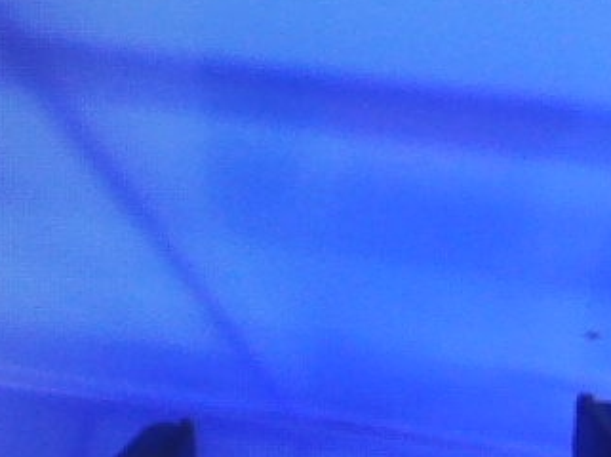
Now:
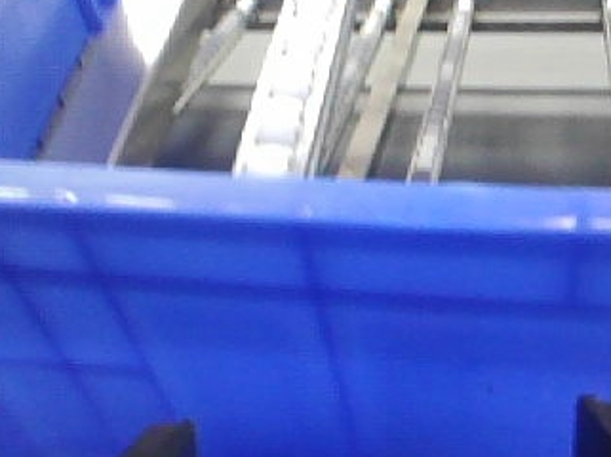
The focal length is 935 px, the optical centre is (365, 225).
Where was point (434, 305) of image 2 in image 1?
[527, 103]
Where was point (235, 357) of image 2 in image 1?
out of view
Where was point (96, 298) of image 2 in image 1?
out of view
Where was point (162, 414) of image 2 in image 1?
out of view
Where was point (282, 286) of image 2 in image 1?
out of view
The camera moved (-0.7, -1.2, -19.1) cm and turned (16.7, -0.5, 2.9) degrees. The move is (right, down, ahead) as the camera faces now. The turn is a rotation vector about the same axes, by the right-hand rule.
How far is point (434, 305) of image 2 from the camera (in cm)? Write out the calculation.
Same point in image 1: (527, 103)
Lens distortion: small
With the camera's turn undone = (527, 103) rotated by (-16.7, 0.5, -2.9) degrees = (537, 369)
Parallax in x = 537 - 434 = 103 px
Pixels from centre = 537 - 365 = 172 px
Depth = (focal length * move right - pixels from centre * move ahead) / parallax = (935 * (-0.7) - 172 * (-19.1)) / 103 = (-654.5 - (-3285.2)) / 103 = 2630.7 / 103 = 25.5 cm
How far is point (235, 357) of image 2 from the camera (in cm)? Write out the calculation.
Same point in image 1: out of view, so can't triangulate
Estimated depth ≈ 29.2 cm
